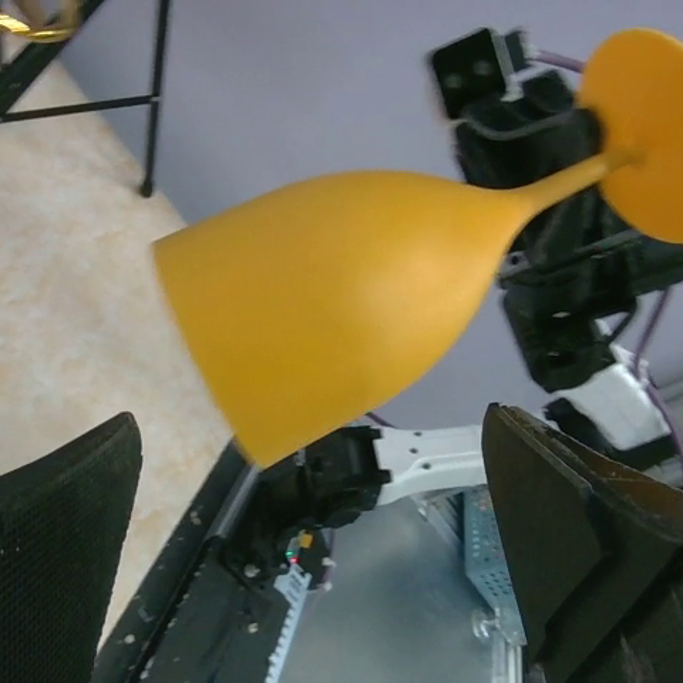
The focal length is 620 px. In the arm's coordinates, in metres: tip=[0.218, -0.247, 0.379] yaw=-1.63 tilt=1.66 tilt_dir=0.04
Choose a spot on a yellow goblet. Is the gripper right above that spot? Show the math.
Yellow goblet: pixel (346, 305)
Going straight down, the gripper lands: left of the image
Error right in the image ≈ -0.006 m, after correcting for the viewing angle (in raw pixels, the point is right of the landing spot)
Error up in the image ≈ 0.027 m
Image right, in the arm's axes = (cos(yaw), sin(yaw)) = (cos(-1.63), sin(-1.63)) = (-0.059, -0.998)
Image up, in the arm's axes = (-sin(yaw), cos(yaw)) = (0.998, -0.059)
Move = error right × image right + error up × image up = -0.006 × (-0.059, -0.998) + 0.027 × (0.998, -0.059) = (0.027, 0.004) m
New position = tip + move = (0.218, -0.247) + (0.027, 0.004) = (0.245, -0.243) m
Distance to move = √(0.027² + 0.004²) = 0.027 m
Lined up (within 0.02 m)? 0.027 ≥ 0.02, so no
